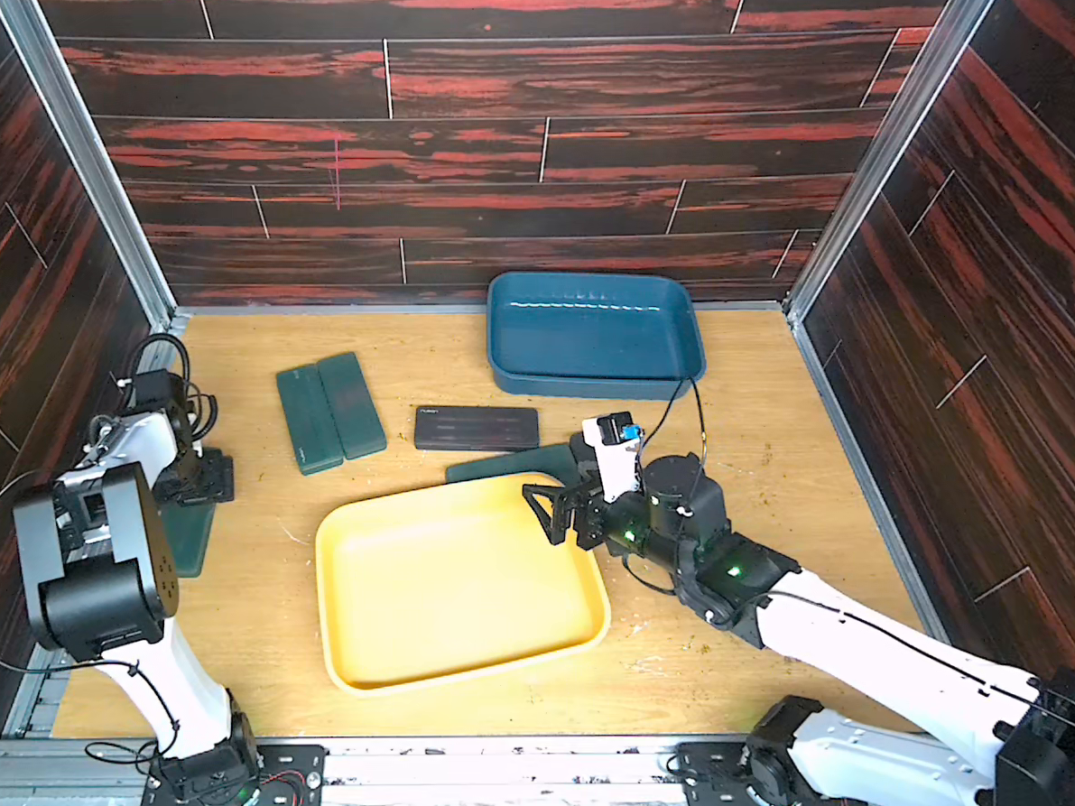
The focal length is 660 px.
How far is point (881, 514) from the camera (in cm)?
101.7
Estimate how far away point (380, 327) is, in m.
1.204
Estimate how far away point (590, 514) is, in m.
0.704
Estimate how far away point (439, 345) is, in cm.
118.0
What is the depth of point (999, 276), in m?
0.799
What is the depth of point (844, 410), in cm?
113.8
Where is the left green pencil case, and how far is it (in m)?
(311, 423), 1.044 m
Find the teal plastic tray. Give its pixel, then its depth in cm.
(607, 338), 121.2 cm
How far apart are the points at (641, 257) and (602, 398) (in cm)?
29.0
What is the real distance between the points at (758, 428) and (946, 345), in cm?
27.4
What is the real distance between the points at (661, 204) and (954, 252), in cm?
39.6
